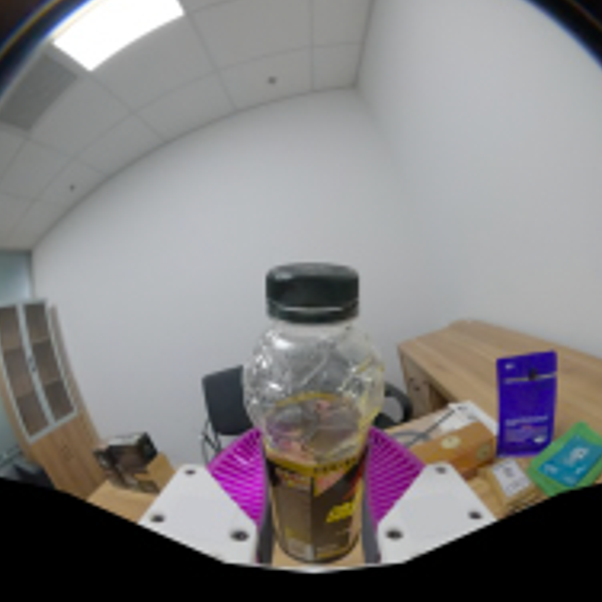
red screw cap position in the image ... Not found.
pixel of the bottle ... (312, 411)
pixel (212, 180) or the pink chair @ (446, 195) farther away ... No pink chair in view.
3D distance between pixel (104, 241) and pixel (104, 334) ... 76 cm.
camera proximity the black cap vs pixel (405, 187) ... The black cap.
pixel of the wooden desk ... (453, 360)
